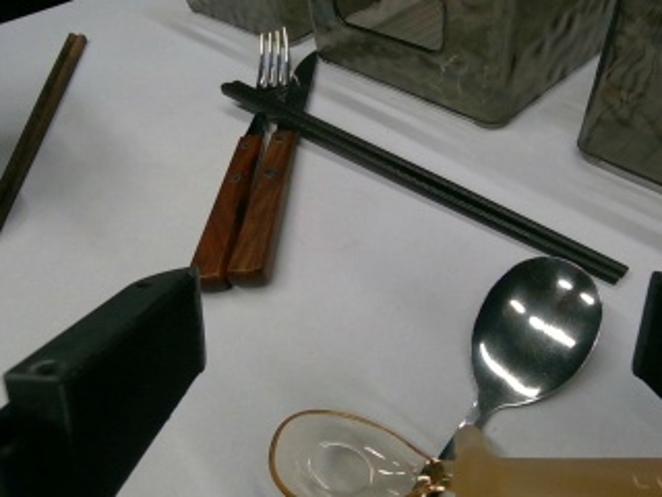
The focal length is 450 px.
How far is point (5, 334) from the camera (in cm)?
18.2
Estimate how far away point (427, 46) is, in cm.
22.8
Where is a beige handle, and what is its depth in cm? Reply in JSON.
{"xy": [578, 477], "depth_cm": 11.1}
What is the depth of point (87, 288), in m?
0.193
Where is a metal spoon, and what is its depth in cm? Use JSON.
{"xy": [538, 328], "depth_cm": 14.1}
